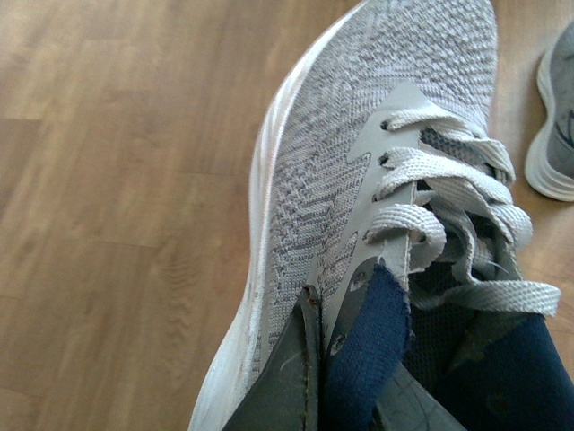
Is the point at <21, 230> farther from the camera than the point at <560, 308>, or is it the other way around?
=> the point at <21, 230>
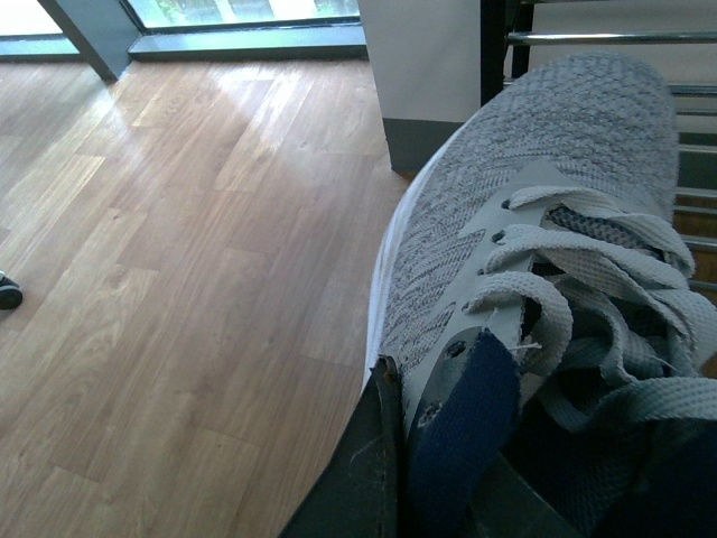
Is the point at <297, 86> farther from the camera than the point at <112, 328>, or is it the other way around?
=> the point at <297, 86>
